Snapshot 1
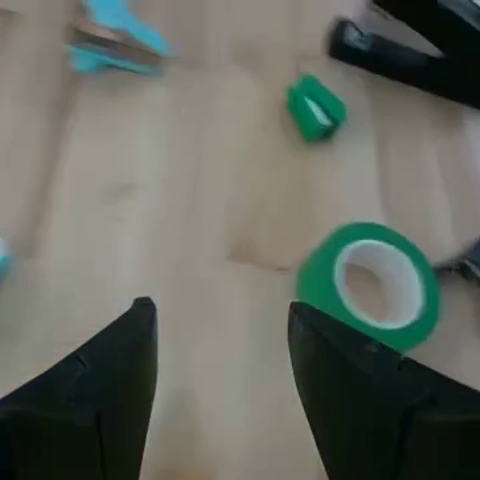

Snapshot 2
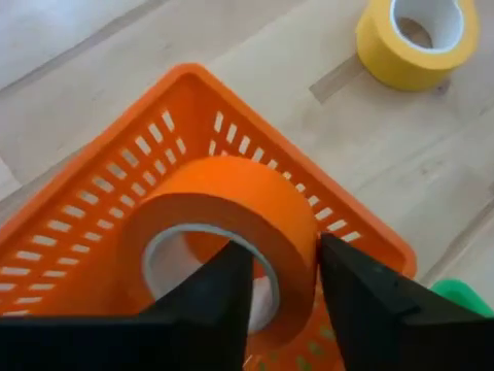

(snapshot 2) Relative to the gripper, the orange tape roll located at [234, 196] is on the left.
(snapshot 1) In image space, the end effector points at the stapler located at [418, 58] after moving up.
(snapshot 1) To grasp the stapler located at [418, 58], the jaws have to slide right.
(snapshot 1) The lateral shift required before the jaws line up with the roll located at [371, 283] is 4.0 inches to the right.
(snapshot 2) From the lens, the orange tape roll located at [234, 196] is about 3.5 inches away.
